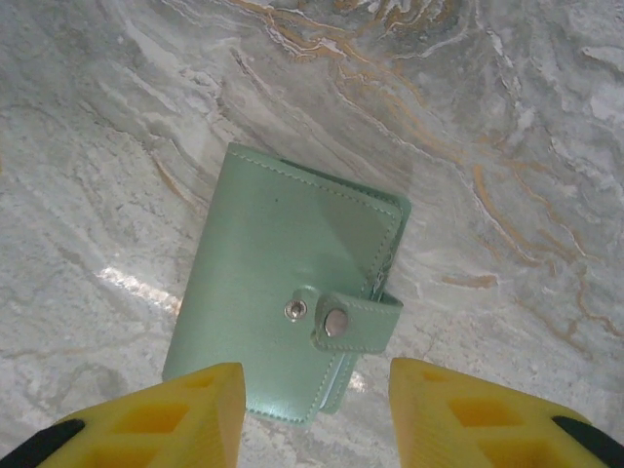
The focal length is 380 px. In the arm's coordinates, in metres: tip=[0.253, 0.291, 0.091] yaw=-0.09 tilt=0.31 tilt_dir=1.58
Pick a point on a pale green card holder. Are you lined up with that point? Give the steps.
Pale green card holder: at (278, 292)
Going straight down, the gripper lands at: (320, 323)
Error right in the image ≈ -0.017 m
Error up in the image ≈ 0.006 m
Image right, in the arm's axes = (cos(yaw), sin(yaw)) = (cos(-0.09), sin(-0.09)) = (0.996, -0.090)
Image up, in the arm's axes = (-sin(yaw), cos(yaw)) = (0.090, 0.996)
Move = error right × image right + error up × image up = -0.017 × (0.996, -0.090) + 0.006 × (0.090, 0.996) = (-0.016, 0.008) m
New position = tip + move = (0.253, 0.291) + (-0.016, 0.008) = (0.237, 0.299) m
Length of the move = √((-0.016)² + 0.008²) = 0.018 m
Lined up (within 0.02 m)? 0.018 < 0.02, so yes
